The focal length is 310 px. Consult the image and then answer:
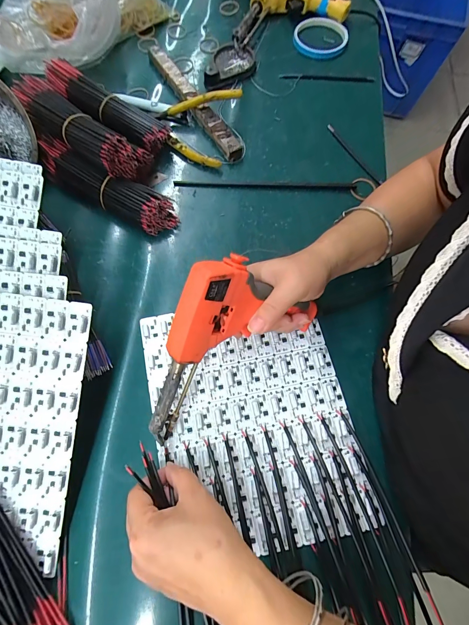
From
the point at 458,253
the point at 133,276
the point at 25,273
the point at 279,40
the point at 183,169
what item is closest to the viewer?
the point at 458,253

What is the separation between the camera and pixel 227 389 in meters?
0.33

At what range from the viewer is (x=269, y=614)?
0.19m

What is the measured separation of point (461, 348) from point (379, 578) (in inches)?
9.21

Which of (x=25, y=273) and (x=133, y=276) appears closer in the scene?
(x=25, y=273)

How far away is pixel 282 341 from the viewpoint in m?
0.34

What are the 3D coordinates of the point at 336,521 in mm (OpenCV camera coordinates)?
(94, 196, 293)

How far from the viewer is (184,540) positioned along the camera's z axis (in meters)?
0.21

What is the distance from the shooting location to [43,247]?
276 mm

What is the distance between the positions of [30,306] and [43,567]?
0.23 m

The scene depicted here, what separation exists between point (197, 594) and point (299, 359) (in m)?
0.22

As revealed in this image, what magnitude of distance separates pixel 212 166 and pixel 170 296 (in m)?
0.19

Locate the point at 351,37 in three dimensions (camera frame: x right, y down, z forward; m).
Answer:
(0.187, -0.445, 0.517)

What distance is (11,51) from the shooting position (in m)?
0.39

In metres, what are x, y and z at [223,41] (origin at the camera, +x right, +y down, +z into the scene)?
(-0.019, -0.428, 0.490)

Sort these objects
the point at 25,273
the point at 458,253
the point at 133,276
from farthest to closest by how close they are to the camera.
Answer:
the point at 133,276
the point at 25,273
the point at 458,253

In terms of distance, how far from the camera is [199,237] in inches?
15.08

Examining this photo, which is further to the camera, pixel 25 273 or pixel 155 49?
pixel 155 49

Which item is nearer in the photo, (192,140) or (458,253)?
(458,253)

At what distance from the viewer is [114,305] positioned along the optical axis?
345mm

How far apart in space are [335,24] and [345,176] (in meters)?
0.31

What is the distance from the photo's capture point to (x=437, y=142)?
5.983ft

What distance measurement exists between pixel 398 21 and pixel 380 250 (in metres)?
1.37
